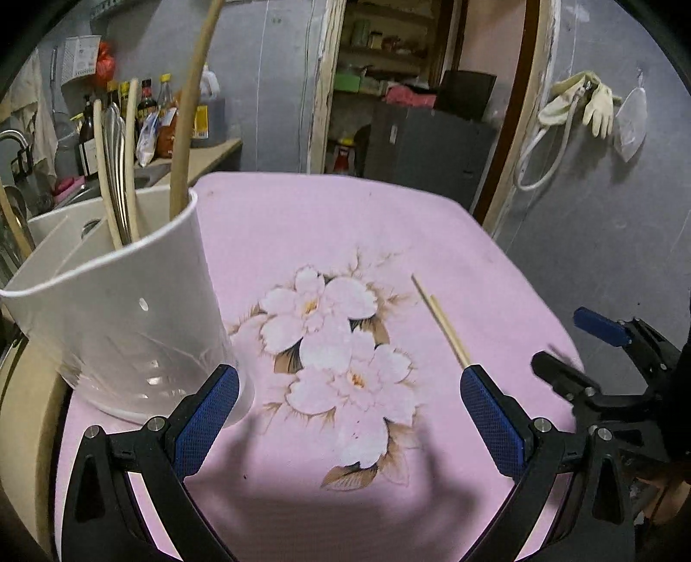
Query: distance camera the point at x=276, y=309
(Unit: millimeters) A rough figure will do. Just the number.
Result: 210
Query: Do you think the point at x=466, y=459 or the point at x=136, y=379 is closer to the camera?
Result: point at x=136, y=379
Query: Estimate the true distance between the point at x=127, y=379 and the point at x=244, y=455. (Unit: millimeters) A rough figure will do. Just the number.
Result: 79
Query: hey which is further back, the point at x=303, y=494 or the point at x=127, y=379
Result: point at x=303, y=494
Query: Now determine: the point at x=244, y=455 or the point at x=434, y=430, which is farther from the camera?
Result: point at x=434, y=430
